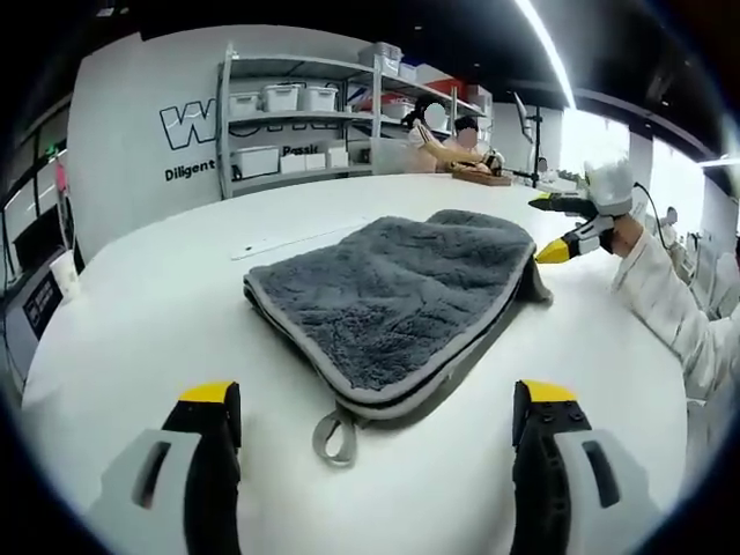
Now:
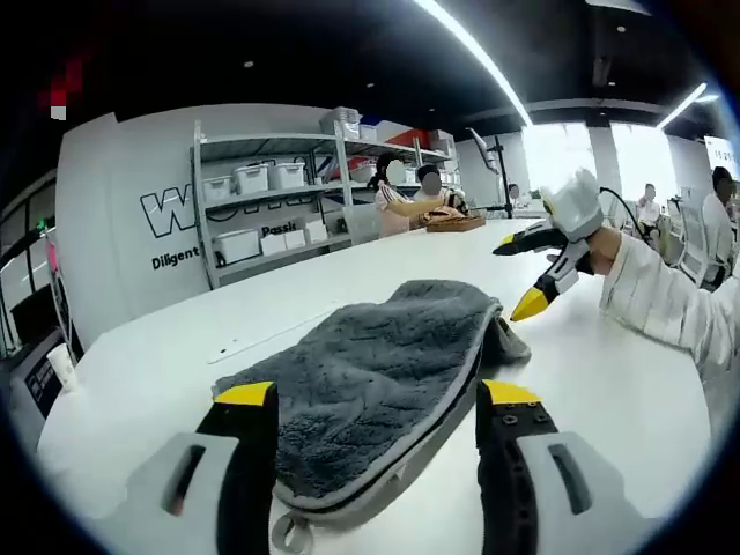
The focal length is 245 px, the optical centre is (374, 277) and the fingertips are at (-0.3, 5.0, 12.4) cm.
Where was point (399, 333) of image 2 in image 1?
[446, 247]
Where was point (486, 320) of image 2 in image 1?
[528, 252]
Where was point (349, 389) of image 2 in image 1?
[401, 286]
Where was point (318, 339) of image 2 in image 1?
[362, 240]
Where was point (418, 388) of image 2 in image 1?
[468, 295]
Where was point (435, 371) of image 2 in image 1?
[481, 285]
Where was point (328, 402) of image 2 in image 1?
[380, 296]
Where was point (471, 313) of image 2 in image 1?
[516, 242]
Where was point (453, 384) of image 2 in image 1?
[498, 299]
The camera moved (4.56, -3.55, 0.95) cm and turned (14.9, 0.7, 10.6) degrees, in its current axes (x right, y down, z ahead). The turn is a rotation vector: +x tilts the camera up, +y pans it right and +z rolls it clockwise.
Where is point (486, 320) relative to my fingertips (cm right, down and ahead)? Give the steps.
Match in image 1: (528, 252)
Lens distortion: too large to triangulate
Depth by eye ≈ 19.4 cm
Right of the camera ≈ 9.6 cm
Down from the camera ≈ 3.7 cm
From the fingertips = (right, down, depth) − fingertips = (9.6, 3.7, 19.4) − (-0.3, 5.0, 12.4) = (9.9, -1.3, 7.0) cm
Between the fingers? no
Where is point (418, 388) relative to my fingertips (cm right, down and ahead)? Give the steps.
Match in image 1: (468, 295)
Lens distortion: small
With the camera's turn undone = (468, 295) rotated by (-14.9, -0.7, -10.6) degrees = (477, 343)
Shift in x = 477 − 418 = 59 px
Pixels from centre = 477 − 374 = 103 px
Depth = (focal length × move right − pixels from centre × move ahead) ÷ shift = (245 × 4.56 − 103 × 0.95) ÷ 59 = (1117.2 − 97.85) ÷ 59 = 1019.35 ÷ 59 = 17.3 cm
Right of the camera ≈ 3.4 cm
Down from the camera ≈ 8.5 cm
From the fingertips = (right, down, depth) − fingertips = (3.4, 8.5, 17.3) − (-0.3, 5.0, 12.4) = (3.7, 3.5, 4.9) cm
Between the fingers? no
